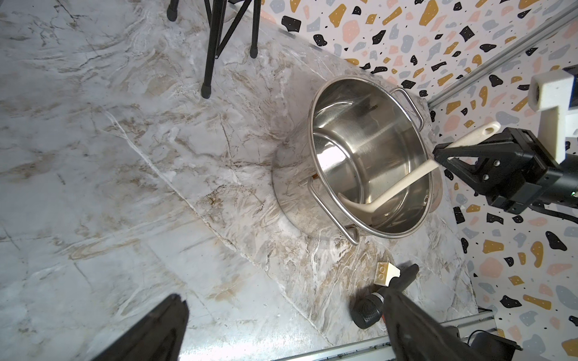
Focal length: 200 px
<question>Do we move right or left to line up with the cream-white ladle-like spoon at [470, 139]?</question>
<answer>right</answer>
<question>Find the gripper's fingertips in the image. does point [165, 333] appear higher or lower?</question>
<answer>lower</answer>
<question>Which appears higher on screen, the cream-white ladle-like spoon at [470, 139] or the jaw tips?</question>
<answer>the cream-white ladle-like spoon at [470, 139]</answer>
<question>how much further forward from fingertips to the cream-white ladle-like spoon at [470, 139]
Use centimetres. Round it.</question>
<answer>20 cm</answer>
